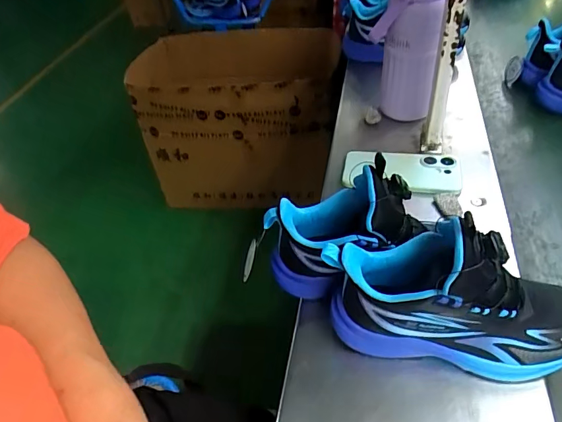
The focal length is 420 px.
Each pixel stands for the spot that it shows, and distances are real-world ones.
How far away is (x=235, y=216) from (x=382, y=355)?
1220mm

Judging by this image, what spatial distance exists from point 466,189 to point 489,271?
0.26 metres

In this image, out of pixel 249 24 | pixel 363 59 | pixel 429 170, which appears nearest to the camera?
pixel 429 170

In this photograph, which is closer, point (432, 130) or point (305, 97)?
point (432, 130)

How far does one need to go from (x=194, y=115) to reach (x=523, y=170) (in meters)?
1.04

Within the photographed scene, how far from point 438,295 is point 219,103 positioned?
110.6 cm

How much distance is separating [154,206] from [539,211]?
5.022 feet

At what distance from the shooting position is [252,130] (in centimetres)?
137.6

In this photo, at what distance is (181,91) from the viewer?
52.83 inches

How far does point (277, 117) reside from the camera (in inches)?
52.12

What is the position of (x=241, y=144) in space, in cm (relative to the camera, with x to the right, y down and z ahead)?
(-13.7, -22.8, 144.1)

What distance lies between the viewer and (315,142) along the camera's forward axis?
1381 millimetres

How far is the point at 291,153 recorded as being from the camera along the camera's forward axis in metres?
1.44

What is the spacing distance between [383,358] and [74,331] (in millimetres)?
287

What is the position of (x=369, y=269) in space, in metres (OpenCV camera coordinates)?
(0.084, 0.056, 0.400)

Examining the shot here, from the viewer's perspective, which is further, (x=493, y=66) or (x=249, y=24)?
(x=249, y=24)

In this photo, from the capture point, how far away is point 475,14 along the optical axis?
1.01 meters

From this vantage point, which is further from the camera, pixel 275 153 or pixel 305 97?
pixel 275 153

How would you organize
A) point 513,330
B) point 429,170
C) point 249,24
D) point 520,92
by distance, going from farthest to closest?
point 249,24 → point 520,92 → point 429,170 → point 513,330

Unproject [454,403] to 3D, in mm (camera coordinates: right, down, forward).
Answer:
(157, 174, 379)

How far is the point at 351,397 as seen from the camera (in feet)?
1.28

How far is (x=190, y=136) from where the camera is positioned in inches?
58.04

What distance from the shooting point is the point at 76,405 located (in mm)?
219
